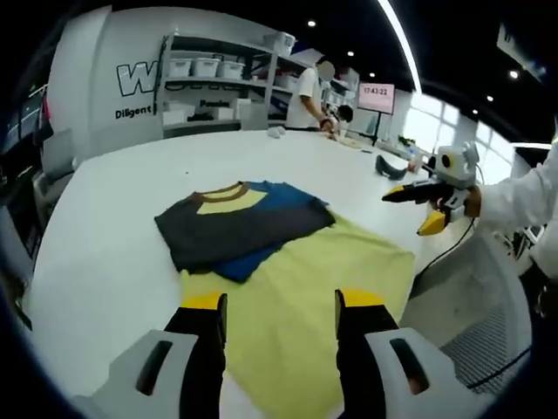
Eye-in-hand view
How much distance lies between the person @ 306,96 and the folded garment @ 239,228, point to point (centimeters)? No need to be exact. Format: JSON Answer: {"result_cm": 155}
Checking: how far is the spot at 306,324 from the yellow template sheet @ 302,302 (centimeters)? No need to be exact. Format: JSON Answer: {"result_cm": 3}
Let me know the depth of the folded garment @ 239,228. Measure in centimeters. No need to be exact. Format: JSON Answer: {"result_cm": 31}
